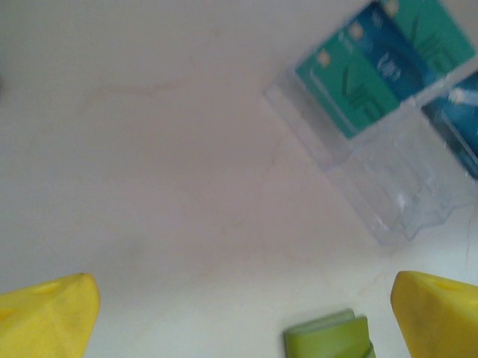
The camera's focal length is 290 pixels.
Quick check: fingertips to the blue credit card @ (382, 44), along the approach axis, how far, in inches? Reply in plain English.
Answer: For the fingertips to be even with the blue credit card @ (382, 44), the arm must advance 8.0 inches.
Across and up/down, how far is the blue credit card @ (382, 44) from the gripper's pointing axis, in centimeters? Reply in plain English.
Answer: Aligning the claw with the blue credit card @ (382, 44) in gripper coordinates takes 11.8 centimeters right and 6.8 centimeters up.
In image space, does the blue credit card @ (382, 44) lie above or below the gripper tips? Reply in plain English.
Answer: The blue credit card @ (382, 44) appears above the gripper tips in the photo.
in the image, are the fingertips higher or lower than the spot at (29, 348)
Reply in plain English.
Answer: The fingertips are higher in the image.
